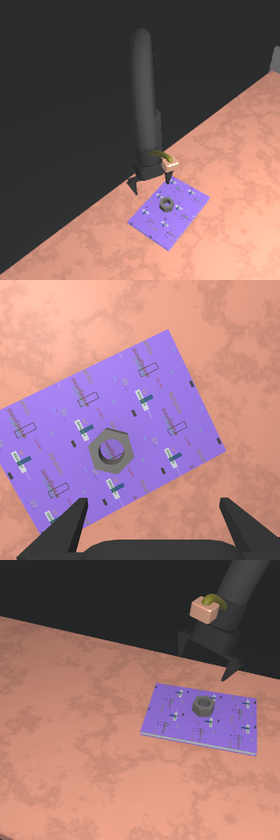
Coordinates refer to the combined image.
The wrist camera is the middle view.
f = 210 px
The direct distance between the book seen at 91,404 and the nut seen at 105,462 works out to 2.4 inches.
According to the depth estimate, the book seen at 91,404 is 8.4 inches from the camera.
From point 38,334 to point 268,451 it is 11.2 inches.
